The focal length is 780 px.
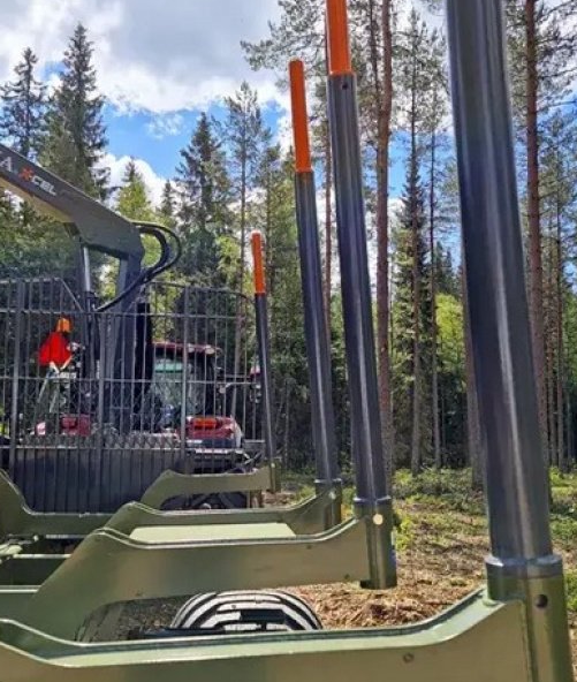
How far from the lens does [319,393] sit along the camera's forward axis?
8.54ft

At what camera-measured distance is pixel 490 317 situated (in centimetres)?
107

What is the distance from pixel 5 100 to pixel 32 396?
126ft

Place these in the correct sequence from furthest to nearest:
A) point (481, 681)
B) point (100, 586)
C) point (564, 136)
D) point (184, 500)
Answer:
1. point (564, 136)
2. point (184, 500)
3. point (100, 586)
4. point (481, 681)

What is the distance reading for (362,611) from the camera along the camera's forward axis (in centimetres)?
566

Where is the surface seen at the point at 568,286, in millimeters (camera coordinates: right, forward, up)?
(14424, 40446, 2806)

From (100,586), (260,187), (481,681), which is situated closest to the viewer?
(481,681)

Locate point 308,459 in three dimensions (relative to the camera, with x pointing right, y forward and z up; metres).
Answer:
(0.82, 32.53, -4.95)

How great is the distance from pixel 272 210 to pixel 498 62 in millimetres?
34231

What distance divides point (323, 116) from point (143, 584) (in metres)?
19.8

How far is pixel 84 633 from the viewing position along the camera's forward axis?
2.05 metres

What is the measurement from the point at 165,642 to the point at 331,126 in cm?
139

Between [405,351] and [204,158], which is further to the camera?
[204,158]

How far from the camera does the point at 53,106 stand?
135 feet

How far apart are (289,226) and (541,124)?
17.0 m

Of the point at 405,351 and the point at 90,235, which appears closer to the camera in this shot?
the point at 90,235

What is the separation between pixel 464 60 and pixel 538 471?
1.88ft

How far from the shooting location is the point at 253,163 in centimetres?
3766

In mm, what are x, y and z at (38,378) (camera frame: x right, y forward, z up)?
(-1680, 5248, -253)

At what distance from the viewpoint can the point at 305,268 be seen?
267cm

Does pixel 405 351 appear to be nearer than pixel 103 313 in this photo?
No

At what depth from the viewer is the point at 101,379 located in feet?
17.4

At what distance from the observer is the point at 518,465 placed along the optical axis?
1032mm
